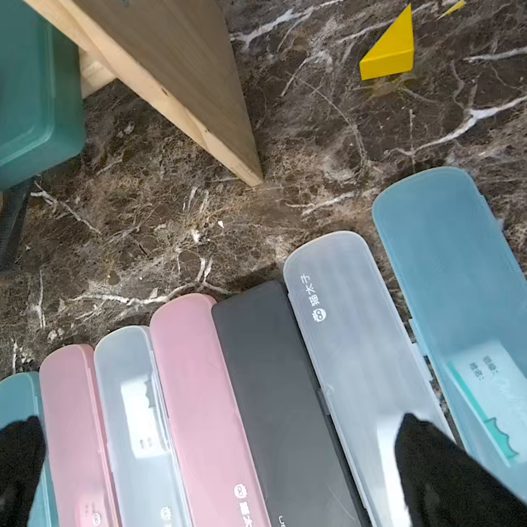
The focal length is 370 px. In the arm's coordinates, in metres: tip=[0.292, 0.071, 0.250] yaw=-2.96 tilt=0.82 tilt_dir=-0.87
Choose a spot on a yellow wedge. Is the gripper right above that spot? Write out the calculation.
Yellow wedge: at (390, 51)
Where the gripper would land: (353, 357)
Offset right in the image ≈ 0.050 m
Offset up in the image ≈ 0.231 m
Image right, in the arm's axes = (cos(yaw), sin(yaw)) = (cos(-2.96), sin(-2.96)) = (-0.984, -0.181)
Image up, in the arm's axes = (-sin(yaw), cos(yaw)) = (0.181, -0.984)
Move = offset right · image right + offset up · image up = 0.050 · (-0.984, -0.181) + 0.231 · (0.181, -0.984) = (-0.007, -0.236) m
Goal = tip + move = (0.292, 0.071) + (-0.007, -0.236) = (0.285, -0.165) m
Length of the move = √((-0.007)² + (-0.236)²) = 0.236 m
Lined up (within 0.02 m)? 0.236 ≥ 0.02, so no
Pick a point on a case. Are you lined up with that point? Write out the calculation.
Case: at (12, 87)
Where the gripper would land: (353, 357)
Offset right in the image ≈ -0.104 m
Offset up in the image ≈ 0.123 m
Image right, in the arm's axes = (cos(yaw), sin(yaw)) = (cos(-2.96), sin(-2.96)) = (-0.984, -0.181)
Image up, in the arm's axes = (-sin(yaw), cos(yaw)) = (0.181, -0.984)
Move = offset right · image right + offset up · image up = -0.104 · (-0.984, -0.181) + 0.123 · (0.181, -0.984) = (0.125, -0.102) m
Goal = tip + move = (0.292, 0.071) + (0.125, -0.102) = (0.417, -0.031) m
Length of the move = √(0.125² + (-0.102)²) = 0.161 m
Lined up (within 0.02 m)? 0.161 ≥ 0.02, so no
